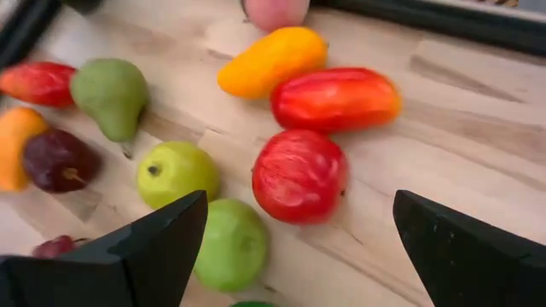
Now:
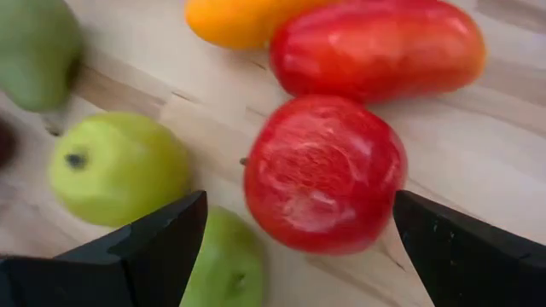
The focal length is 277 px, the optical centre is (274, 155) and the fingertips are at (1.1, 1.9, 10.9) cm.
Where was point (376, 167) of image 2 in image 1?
[325, 168]
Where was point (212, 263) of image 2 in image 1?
[234, 227]
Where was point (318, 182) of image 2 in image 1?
[291, 177]
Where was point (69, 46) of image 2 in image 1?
[140, 99]
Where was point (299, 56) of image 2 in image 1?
[287, 105]
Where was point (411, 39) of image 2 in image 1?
[351, 95]
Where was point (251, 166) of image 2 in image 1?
[255, 171]
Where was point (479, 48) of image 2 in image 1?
[395, 98]
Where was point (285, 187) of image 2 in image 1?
[273, 180]
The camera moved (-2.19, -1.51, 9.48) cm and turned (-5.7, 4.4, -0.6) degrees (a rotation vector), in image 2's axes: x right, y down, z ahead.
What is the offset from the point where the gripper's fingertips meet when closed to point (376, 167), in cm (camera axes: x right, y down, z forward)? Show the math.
In image 1: (325, 168)
Lens distortion: small
Corrected for the turn = (325, 168) rotated by (5.7, -4.4, 0.6) degrees = (303, 141)
Parallax in x = 303 - 376 = -73 px
Pixels from centre = 303 - 274 = 29 px
Depth = (focal length * move right - pixels from centre * move ahead) / parallax = (277 * (-2.19) - 29 * 9.48) / (-73) = (-606.63 - 274.92) / (-73) = -881.55 / (-73) = 12.1 cm
Right of the camera = (x - centre x) * depth / focal length = (376 - 274) * 12.1 / 277 = 4.5 cm
Down from the camera = (y - centre y) * depth / focal length = (167 - 155) * 12.1 / 277 = 0.5 cm
Offset = (right, down, depth) - fingertips = (4.5, 0.5, 12.1) - (1.1, 1.9, 10.9) = (3.4, -1.4, 1.2) cm
Is that point where the fingertips would close? no
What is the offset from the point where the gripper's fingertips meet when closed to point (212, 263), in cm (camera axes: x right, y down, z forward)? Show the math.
In image 1: (234, 227)
Lens distortion: small
Corrected for the turn = (234, 227) rotated by (5.7, -4.4, 0.6) degrees = (212, 198)
Parallax in y = 198 - 263 = -65 px
Pixels from centre = 198 - 155 = 43 px
Depth = (focal length * move down - pixels from centre * move ahead) / parallax = (277 * (-1.51) - 43 * 9.48) / (-65) = (-418.27 - 407.64) / (-65) = -825.91 / (-65) = 12.7 cm
Right of the camera = (x - centre x) * depth / focal length = (212 - 274) * 12.7 / 277 = -2.8 cm
Down from the camera = (y - centre y) * depth / focal length = (263 - 155) * 12.7 / 277 = 5.0 cm
Offset = (right, down, depth) - fingertips = (-2.8, 5.0, 12.7) - (1.1, 1.9, 10.9) = (-3.9, 3.1, 1.8) cm
Is that point where the fingertips would close? no
